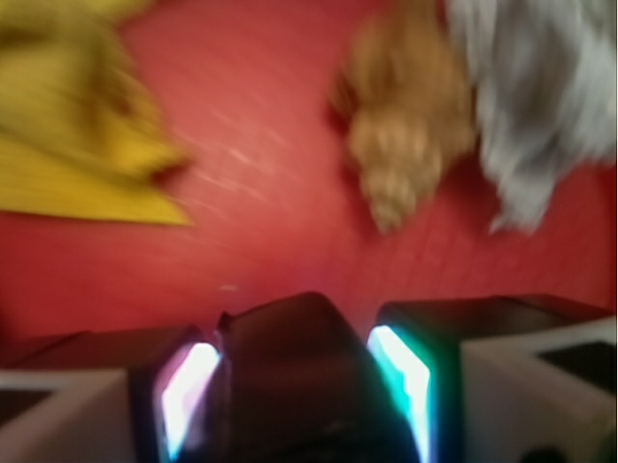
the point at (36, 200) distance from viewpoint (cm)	7.5
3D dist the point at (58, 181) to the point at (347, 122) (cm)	7.6
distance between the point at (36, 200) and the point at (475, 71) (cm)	10.5
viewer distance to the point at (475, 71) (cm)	6.1
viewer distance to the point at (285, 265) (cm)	8.7
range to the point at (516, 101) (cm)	6.1
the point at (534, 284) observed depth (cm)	9.5
